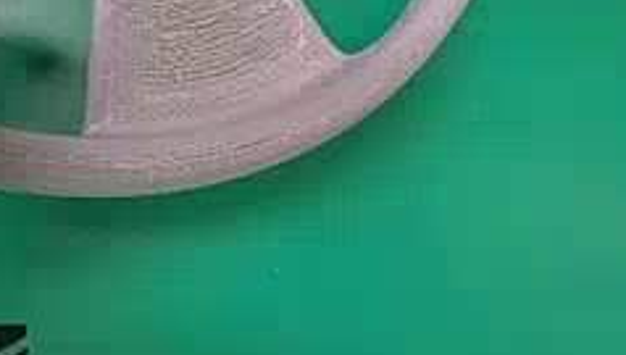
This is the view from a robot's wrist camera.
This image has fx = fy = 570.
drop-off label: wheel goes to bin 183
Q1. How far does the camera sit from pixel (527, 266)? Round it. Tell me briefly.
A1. Along the camera's viewing axis, pixel (527, 266) is 26 cm out.

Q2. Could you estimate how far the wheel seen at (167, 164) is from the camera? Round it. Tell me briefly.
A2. Looking through the camera, the wheel seen at (167, 164) is about 16 cm away.

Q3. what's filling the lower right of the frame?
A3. It's just a plain, smooth green surface.

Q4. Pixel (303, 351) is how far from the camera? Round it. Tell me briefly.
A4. Looking through the camera, pixel (303, 351) is about 21 cm away.

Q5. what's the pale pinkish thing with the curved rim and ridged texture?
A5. looks like part of a wheel

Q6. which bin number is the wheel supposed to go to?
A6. The wheel goes to bin 183.

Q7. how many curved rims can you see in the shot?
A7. just one

